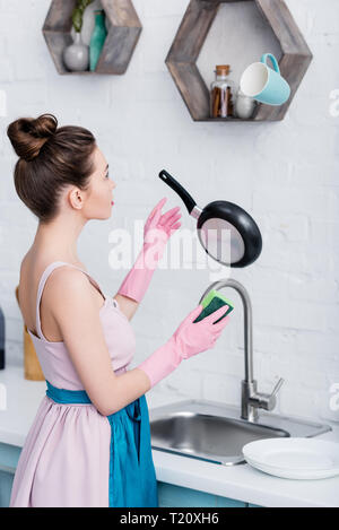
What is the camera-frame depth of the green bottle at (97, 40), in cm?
237.1
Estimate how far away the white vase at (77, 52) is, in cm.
239.8
